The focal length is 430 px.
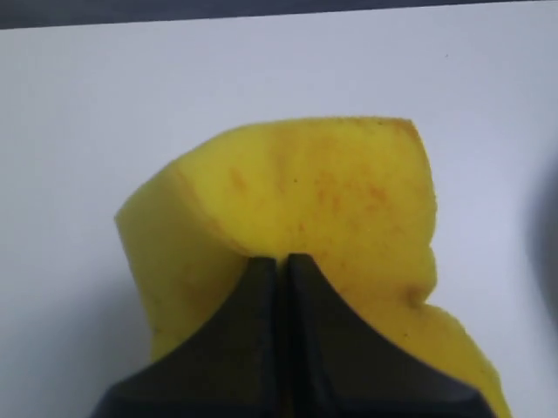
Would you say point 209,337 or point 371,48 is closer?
point 209,337

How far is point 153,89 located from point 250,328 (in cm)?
21.5

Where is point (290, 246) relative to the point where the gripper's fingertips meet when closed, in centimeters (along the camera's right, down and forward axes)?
(0.2, -1.5, 0.4)

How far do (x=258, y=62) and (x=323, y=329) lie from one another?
0.224 metres

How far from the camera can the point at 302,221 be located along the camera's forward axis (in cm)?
12.5

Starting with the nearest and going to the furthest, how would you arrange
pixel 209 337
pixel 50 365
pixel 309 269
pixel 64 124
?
pixel 209 337, pixel 309 269, pixel 50 365, pixel 64 124

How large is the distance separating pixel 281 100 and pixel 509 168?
0.136 metres

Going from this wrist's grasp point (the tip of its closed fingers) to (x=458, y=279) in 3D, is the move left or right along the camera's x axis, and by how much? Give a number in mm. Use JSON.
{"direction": "right", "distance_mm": 87}

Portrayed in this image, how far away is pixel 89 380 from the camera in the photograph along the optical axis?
7.31 inches

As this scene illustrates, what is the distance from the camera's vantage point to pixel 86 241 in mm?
214

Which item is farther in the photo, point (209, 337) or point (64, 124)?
point (64, 124)

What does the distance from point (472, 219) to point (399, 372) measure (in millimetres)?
186

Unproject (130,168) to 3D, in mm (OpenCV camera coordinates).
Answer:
(-80, -12, 235)

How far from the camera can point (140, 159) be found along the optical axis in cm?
23.7

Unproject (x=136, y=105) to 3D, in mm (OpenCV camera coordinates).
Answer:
(-83, -50, 255)

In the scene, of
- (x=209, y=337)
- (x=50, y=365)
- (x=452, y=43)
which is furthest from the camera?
(x=452, y=43)

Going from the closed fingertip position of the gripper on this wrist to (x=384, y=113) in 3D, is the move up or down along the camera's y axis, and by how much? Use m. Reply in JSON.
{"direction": "up", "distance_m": 0.078}

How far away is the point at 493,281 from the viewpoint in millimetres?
212

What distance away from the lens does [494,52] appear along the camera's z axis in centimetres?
28.4

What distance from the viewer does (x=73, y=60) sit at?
0.269 m

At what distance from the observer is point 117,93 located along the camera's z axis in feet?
0.847

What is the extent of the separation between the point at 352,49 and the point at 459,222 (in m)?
0.131

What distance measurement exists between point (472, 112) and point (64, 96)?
0.243 metres

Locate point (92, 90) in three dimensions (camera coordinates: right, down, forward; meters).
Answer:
(-0.110, -0.060, 0.259)

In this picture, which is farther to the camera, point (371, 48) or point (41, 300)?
point (371, 48)

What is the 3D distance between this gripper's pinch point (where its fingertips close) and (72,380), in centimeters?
12.1

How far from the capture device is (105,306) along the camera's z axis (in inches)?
7.87
